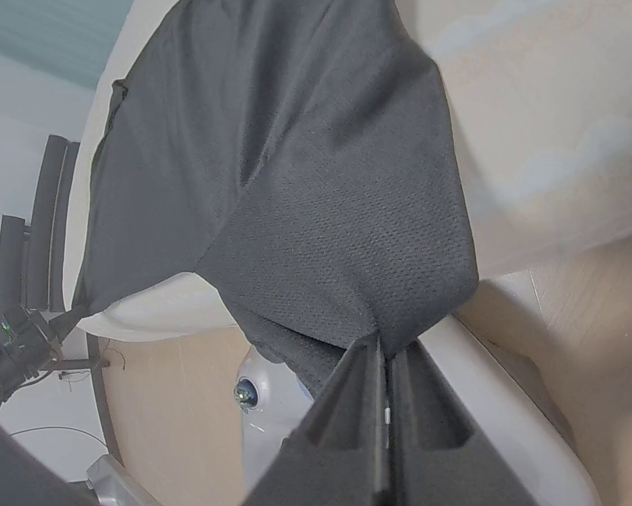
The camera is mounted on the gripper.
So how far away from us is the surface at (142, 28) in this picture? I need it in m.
About 0.546 m from the camera.
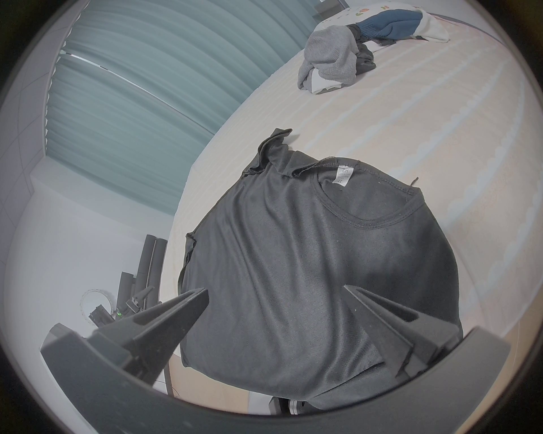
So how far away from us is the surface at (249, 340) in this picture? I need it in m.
About 0.181 m from the camera.
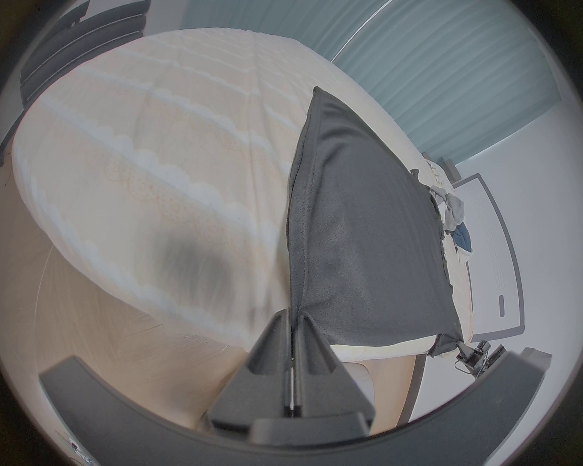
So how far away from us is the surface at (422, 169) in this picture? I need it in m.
About 0.717 m from the camera.
